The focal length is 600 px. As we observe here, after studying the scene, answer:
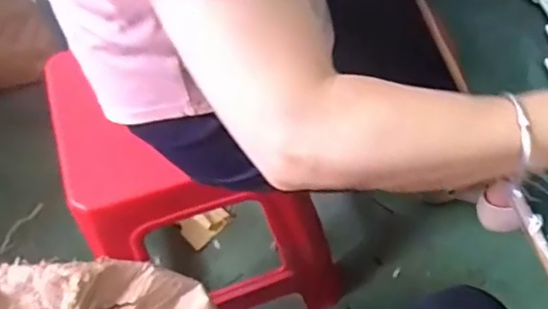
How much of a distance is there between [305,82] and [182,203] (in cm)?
49.1

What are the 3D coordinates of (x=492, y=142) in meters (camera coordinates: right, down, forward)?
(0.136, -0.007, 0.352)

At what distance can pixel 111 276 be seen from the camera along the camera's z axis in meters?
0.686

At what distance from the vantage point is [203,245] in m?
1.230

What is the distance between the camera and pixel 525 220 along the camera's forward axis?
0.433 meters

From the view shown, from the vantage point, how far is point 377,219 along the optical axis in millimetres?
1180

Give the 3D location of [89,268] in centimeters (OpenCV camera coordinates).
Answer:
(-18.3, 12.0, 67.5)

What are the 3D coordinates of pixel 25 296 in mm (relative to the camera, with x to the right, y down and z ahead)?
(-243, 146, 676)

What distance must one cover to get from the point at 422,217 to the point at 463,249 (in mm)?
105

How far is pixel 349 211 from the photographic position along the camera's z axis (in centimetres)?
118.8

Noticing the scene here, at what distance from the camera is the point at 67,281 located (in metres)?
0.663

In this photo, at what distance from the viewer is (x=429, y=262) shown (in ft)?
3.715

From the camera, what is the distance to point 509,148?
353 millimetres

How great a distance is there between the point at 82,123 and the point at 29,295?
28.7cm

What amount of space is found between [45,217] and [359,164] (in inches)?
43.75

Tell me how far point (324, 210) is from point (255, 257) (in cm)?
16.1

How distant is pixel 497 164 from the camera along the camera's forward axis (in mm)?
359
